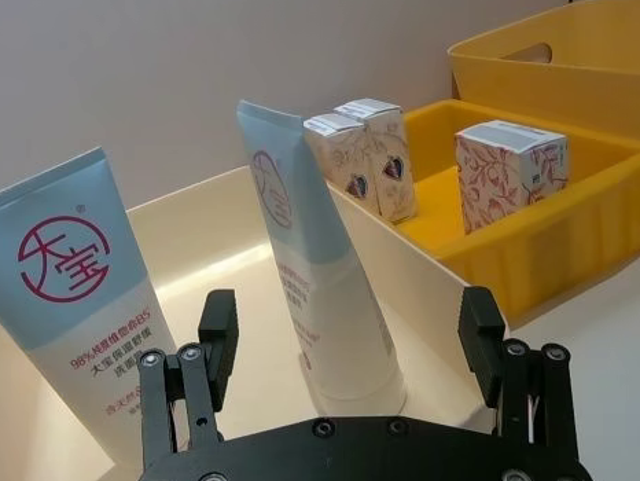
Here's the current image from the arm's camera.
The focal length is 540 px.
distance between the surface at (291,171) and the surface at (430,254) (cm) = 10
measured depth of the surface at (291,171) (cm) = 21
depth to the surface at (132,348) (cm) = 26
